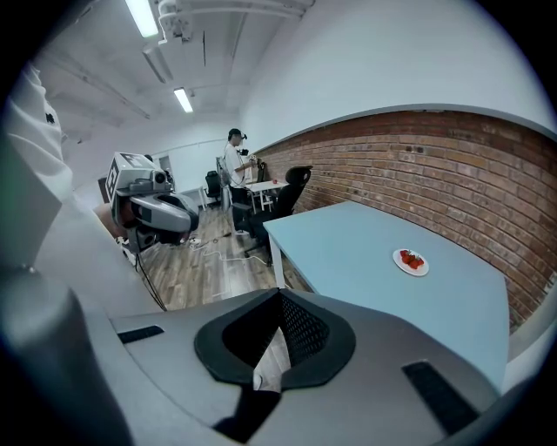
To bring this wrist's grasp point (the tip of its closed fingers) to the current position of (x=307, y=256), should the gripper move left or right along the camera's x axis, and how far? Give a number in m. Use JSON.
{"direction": "right", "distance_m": 0.116}

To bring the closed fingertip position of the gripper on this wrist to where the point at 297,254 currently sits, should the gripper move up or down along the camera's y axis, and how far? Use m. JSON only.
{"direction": "down", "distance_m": 0.073}

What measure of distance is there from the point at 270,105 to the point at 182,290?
8.899 feet

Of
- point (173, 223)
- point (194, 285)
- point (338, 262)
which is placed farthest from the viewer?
point (194, 285)

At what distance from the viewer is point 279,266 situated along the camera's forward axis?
0.909 meters

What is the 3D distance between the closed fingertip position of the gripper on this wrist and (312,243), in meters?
0.484

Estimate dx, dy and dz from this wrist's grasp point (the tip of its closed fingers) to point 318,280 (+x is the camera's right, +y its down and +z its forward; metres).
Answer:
(0.129, 0.129, 0.280)

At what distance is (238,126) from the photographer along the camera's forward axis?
3.443m

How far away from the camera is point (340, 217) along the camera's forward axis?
778 mm

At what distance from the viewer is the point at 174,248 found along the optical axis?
1.957m

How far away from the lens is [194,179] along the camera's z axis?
3.495 meters

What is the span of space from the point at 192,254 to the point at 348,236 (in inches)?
82.09

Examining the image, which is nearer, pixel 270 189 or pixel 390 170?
pixel 390 170

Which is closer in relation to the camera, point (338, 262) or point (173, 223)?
point (173, 223)

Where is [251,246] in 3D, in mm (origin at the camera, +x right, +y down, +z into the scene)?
(-414, 333, 1867)

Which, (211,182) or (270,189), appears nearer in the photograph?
(270,189)

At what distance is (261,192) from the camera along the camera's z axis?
6.076 feet

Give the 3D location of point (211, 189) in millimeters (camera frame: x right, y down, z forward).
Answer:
(-2103, -1036, 3697)

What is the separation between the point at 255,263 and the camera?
5.023 ft

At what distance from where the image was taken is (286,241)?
60.0cm

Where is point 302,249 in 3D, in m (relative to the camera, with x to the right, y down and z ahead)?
(0.095, 0.110, 0.535)

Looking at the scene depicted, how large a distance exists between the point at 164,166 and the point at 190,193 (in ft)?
3.793

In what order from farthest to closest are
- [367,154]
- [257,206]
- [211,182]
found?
[211,182], [257,206], [367,154]

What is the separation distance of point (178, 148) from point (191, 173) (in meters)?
0.873

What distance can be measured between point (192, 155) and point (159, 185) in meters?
4.355

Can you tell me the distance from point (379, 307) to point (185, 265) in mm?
2079

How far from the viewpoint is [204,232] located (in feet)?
7.935
